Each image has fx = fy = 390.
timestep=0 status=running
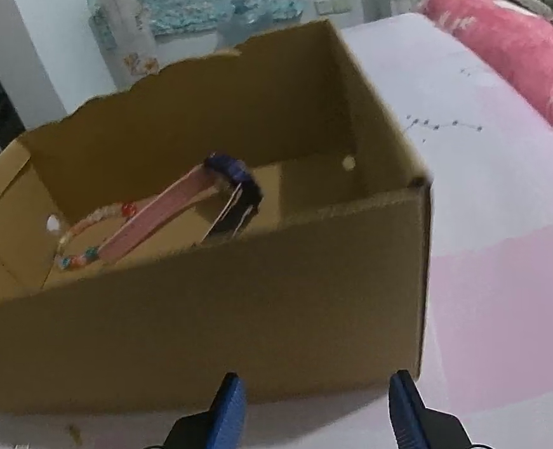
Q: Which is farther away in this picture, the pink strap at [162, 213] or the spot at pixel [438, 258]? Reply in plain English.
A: Looks like the pink strap at [162, 213].
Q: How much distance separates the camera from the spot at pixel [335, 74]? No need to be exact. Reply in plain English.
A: The spot at pixel [335, 74] sits about 0.28 m away.
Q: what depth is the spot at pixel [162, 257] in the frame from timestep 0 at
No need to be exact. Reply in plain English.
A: 0.10 m or so.
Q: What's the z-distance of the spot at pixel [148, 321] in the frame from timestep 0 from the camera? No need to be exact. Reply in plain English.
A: The camera is 0.12 m from the spot at pixel [148, 321] in the frame from timestep 0.
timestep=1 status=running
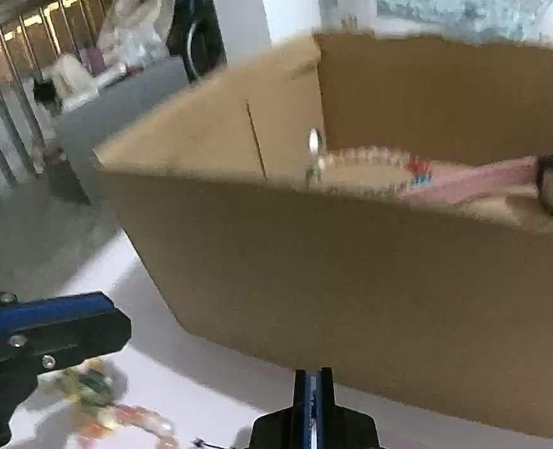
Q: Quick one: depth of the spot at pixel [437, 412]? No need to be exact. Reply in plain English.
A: Maybe 0.15 m.
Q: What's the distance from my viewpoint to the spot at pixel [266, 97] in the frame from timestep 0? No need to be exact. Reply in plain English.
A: That's 0.30 m.
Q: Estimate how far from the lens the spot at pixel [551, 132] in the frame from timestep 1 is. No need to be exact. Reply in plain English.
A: Its depth is about 0.23 m.
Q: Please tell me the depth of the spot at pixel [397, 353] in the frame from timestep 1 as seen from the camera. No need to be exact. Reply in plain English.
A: 0.13 m or so.
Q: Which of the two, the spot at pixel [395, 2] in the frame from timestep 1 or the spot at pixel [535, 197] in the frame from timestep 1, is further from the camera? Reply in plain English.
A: It would be the spot at pixel [395, 2] in the frame from timestep 1.
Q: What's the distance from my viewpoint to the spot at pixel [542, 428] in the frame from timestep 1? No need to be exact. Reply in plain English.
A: I'd say 0.12 m.
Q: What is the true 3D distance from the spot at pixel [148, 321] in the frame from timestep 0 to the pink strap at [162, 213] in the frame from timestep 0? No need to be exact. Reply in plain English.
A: My estimate is 0.20 m.
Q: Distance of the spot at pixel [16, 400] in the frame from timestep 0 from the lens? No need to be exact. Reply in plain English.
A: Looks like 0.19 m.
